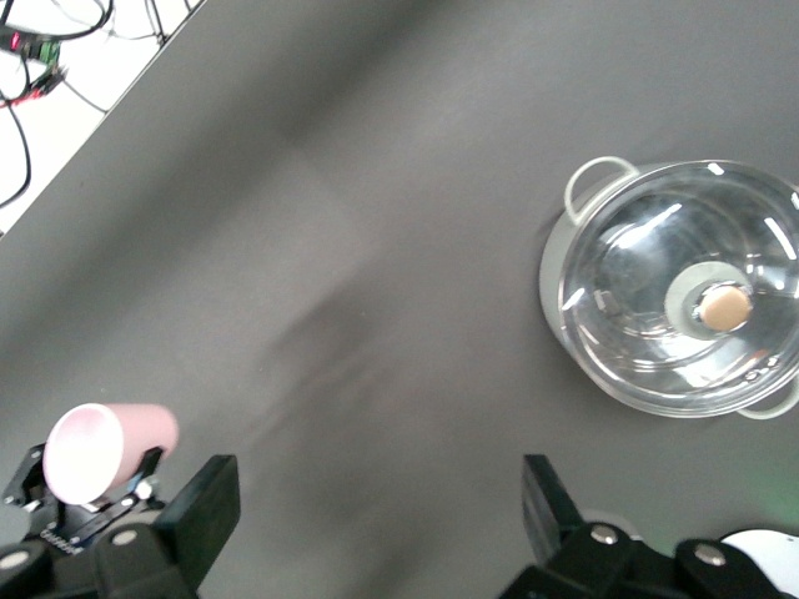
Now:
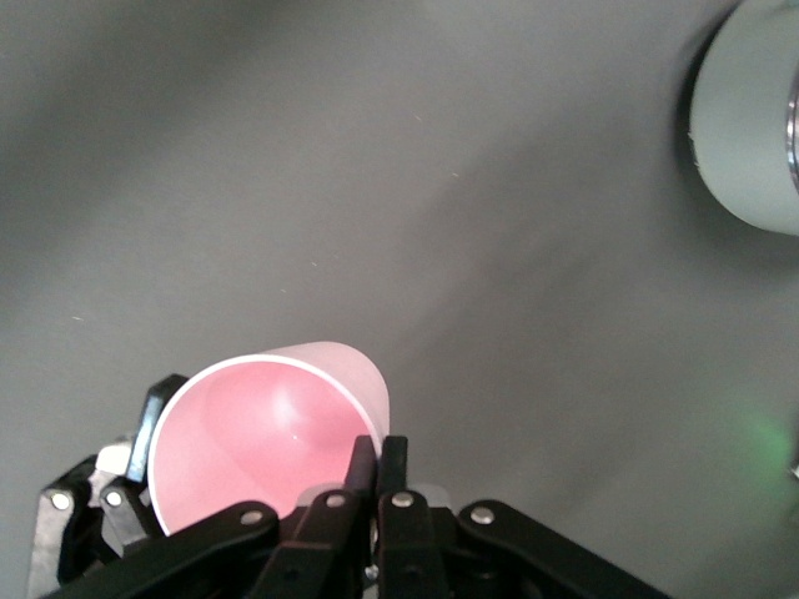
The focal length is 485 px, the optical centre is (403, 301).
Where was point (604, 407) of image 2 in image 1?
[492, 513]
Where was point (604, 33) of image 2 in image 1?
[472, 218]
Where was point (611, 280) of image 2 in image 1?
[490, 405]
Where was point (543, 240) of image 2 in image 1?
[431, 368]
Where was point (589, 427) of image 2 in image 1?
[480, 529]
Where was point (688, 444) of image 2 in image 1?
hidden
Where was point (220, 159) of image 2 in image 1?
[199, 291]
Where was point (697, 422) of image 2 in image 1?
hidden
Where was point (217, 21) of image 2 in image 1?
[203, 205]
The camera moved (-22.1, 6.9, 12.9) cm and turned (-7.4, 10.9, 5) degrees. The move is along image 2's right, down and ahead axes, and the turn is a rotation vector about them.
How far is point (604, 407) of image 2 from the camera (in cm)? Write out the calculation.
Match in image 1: (492, 513)
Lens distortion: small
With the camera's turn undone = (492, 513) rotated by (7.4, -10.9, -5) degrees = (411, 435)
Parallax in x = 411 - 604 = -193 px
Pixels from centre = 411 - 403 = 8 px
Depth = (focal length × move right - pixels from centre × move ahead) / parallax = (485 × (-22.1) - 8 × 12.9) / (-193) = (-10718.5 - 103.2) / (-193) = -10821.7 / (-193) = 56.1 cm
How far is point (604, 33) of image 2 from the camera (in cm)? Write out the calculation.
Match in image 1: (472, 218)
Lens distortion: small
With the camera's turn undone = (472, 218) rotated by (7.4, -10.9, -5) degrees = (369, 151)
Parallax in x = 369 - 604 = -235 px
Pixels from centre = 369 - 403 = -34 px
Depth = (focal length × move right - pixels from centre × move ahead) / parallax = (485 × (-22.1) - (-34) × 12.9) / (-235) = (-10718.5 - (-438.6)) / (-235) = -10279.9 / (-235) = 43.7 cm
